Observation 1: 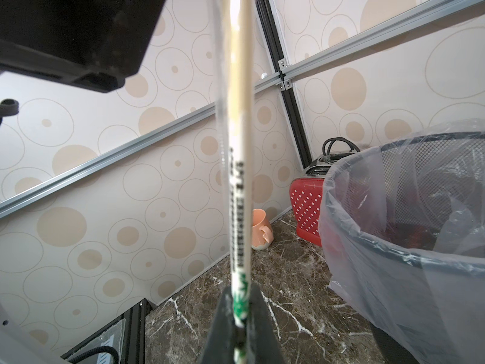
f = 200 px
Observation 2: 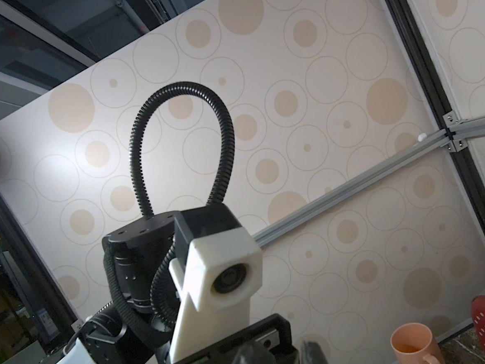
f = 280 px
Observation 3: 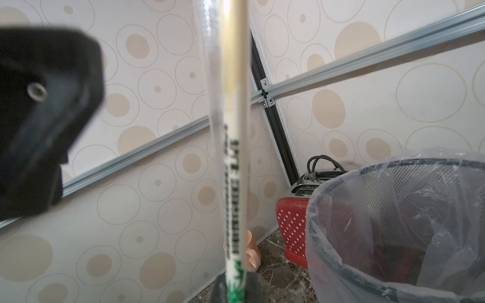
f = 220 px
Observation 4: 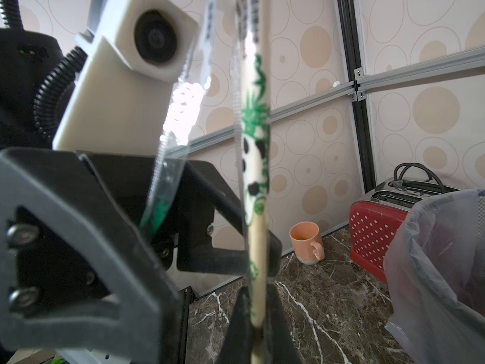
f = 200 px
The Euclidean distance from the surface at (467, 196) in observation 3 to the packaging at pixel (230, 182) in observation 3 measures 0.379 meters.
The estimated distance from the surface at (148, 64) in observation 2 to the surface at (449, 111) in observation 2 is 0.715 meters.
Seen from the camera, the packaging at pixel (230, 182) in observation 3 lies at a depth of 0.059 meters.
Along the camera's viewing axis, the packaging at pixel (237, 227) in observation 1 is 0.062 meters out.
